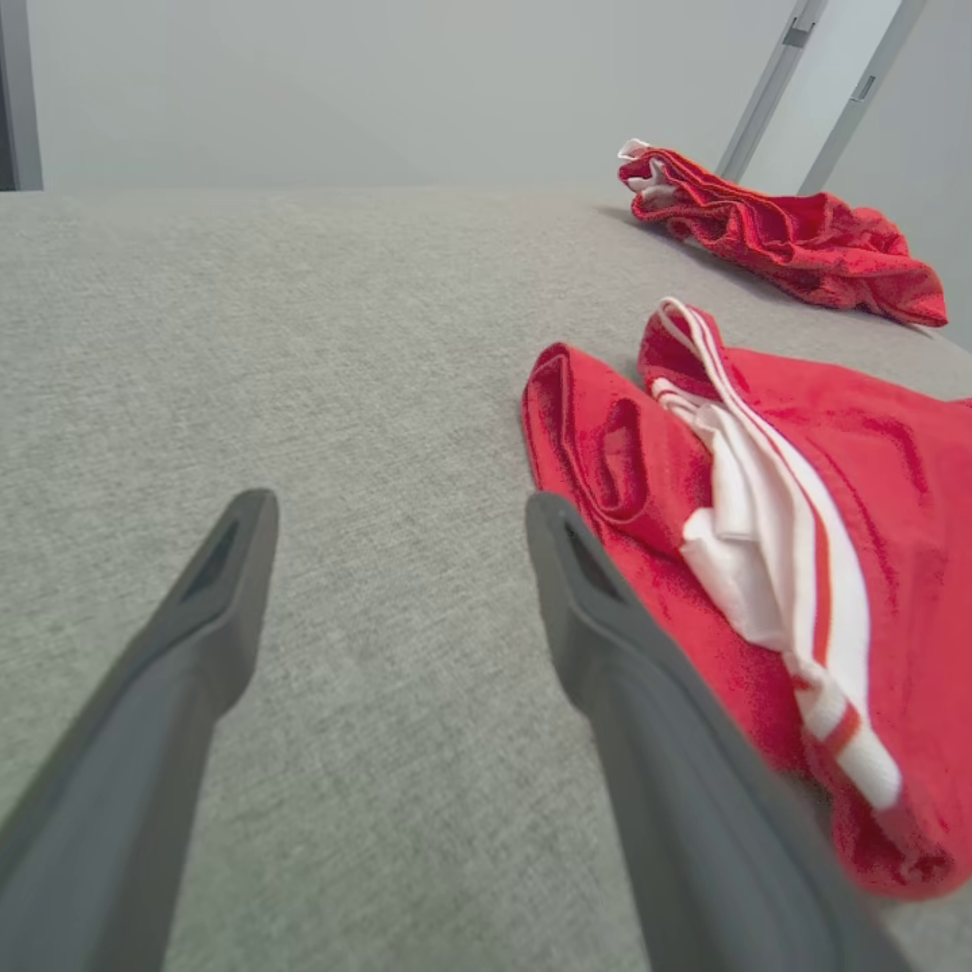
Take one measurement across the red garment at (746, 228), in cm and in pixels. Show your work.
Actual size: about 18.6 cm
Opposite edges: (635, 197), (938, 281)
Size in pixels = sqrt((938 - 635)^2 + (281 - 197)^2) = 314 px
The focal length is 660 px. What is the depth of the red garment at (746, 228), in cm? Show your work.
Depth = focal length * actual size / size in pixels = 660 * 18.6 / 314 = 39.1 cm
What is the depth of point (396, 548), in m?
0.16
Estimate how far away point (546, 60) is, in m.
0.76
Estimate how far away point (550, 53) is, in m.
0.76
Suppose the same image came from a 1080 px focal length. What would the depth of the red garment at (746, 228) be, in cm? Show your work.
Depth = focal length * actual size / size in pixels = 1080 * 18.6 / 314 = 64.0 cm
